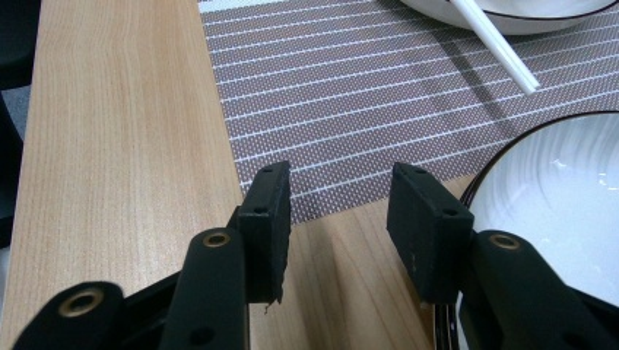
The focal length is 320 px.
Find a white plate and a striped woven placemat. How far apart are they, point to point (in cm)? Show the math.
White plate: pixel (521, 18), depth ≈ 16.6 cm
Striped woven placemat: pixel (362, 86), depth ≈ 17.8 cm
Difference in the image plane ≈ 8.8 cm
Depth difference = 17.8 − 16.6 = 1.2 cm
Distance = √(difference in the image plane² + depth difference²) = √(8.8² + 1.2²) = 8.9 cm
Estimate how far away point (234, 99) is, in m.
0.168
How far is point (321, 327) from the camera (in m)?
0.118
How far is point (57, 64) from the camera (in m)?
0.173
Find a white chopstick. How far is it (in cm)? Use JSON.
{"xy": [482, 29], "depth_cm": 15.4}
